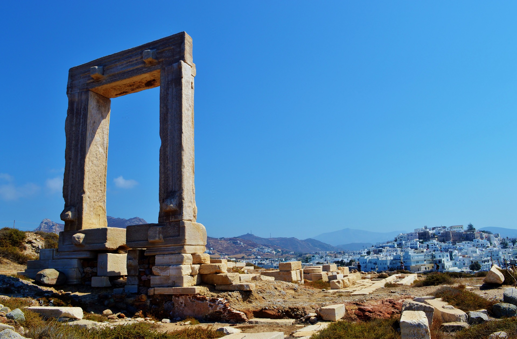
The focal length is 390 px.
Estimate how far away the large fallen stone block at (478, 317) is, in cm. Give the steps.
Endpoints: (467, 318), (488, 318)
Physical span: about 35.0 cm
Span in the image = 488 - 467 = 21 px
Distance = focal length * physical span / span in the image = 390 * 35.0 / 21 = 650.0 cm
